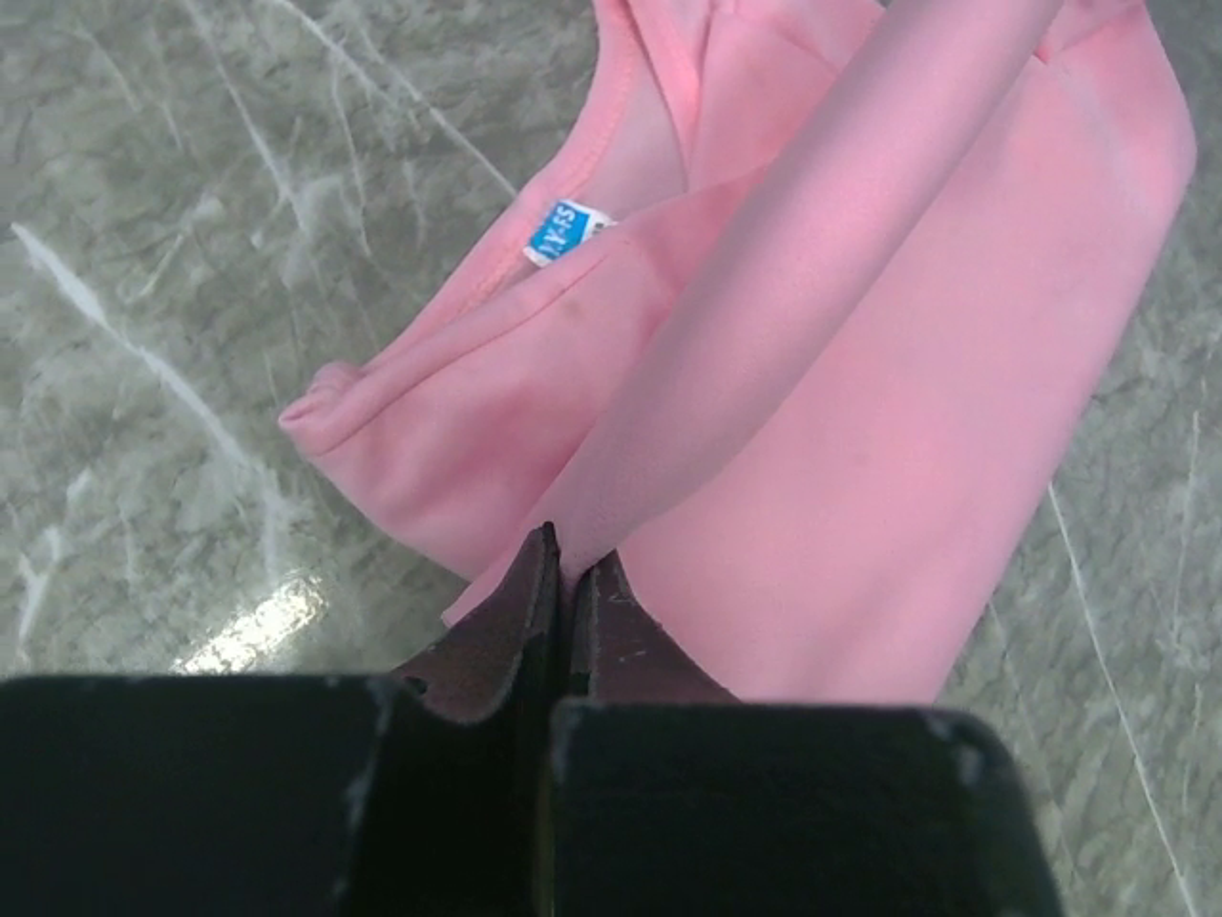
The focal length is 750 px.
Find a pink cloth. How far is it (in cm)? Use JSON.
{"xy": [694, 348], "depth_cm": 13.7}
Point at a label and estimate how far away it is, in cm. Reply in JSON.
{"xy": [569, 224], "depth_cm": 22.3}
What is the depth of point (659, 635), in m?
0.09
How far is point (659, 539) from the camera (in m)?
0.17
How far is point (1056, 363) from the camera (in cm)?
22.1
